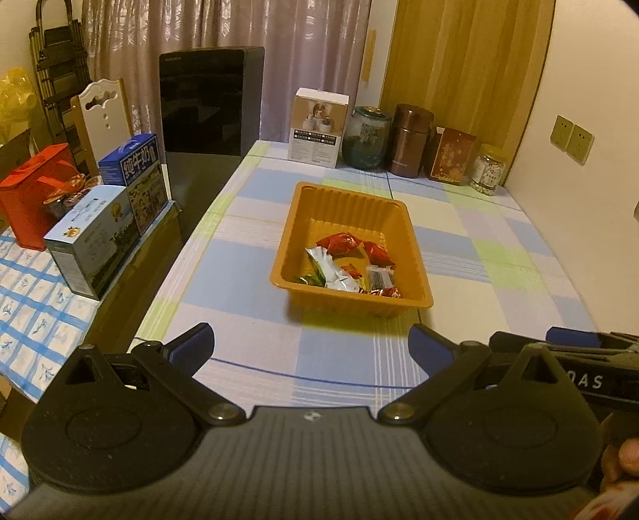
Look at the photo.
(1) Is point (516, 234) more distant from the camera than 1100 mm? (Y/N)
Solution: N.
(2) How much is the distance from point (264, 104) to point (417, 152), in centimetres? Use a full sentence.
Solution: From point (264, 104) to point (417, 152) it is 117.3 cm.
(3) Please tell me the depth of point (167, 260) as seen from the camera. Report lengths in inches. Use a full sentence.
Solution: Point (167, 260) sits 42.5 in from the camera.
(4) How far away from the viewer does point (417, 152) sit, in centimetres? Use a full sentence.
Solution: Seen from the camera, point (417, 152) lies at a depth of 77.0 cm.
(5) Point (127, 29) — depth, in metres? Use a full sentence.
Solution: Point (127, 29) appears at a camera distance of 1.205 m.
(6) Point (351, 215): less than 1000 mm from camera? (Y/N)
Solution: Y.
